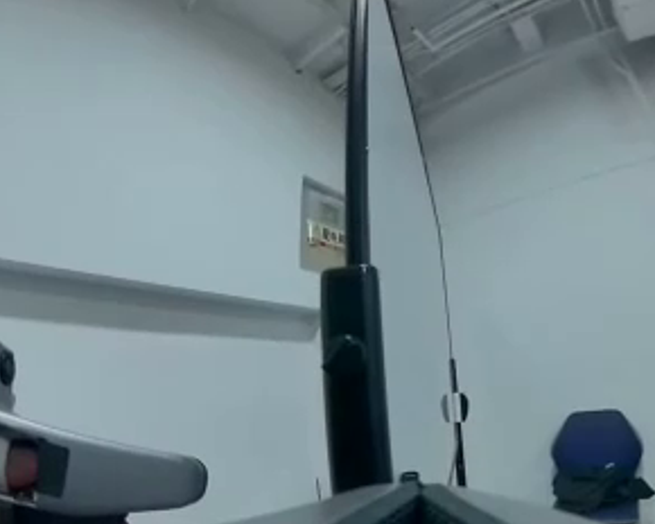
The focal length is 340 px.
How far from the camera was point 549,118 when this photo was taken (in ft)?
6.26

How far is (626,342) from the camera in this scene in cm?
129.2

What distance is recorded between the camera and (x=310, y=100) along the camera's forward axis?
227.8 cm

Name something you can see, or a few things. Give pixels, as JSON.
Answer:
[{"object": "whiteboard", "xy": [357, 186]}]

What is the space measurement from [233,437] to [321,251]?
1090mm

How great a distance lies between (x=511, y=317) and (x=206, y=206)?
1759 millimetres

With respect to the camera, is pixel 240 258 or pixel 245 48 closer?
pixel 240 258

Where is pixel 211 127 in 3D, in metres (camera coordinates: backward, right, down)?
(-1.712, -0.590, -0.663)

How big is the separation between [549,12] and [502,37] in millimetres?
415

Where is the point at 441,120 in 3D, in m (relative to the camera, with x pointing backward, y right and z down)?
(-2.598, 0.867, -1.169)

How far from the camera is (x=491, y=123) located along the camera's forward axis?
224.4 cm

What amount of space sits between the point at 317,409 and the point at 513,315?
129.6 centimetres

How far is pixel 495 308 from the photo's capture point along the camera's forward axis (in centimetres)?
191.9

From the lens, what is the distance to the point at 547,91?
76.92 inches

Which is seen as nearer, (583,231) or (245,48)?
(583,231)

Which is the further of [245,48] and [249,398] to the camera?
[245,48]

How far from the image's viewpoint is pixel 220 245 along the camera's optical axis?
159.0 cm

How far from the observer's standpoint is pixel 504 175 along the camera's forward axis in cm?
207.8
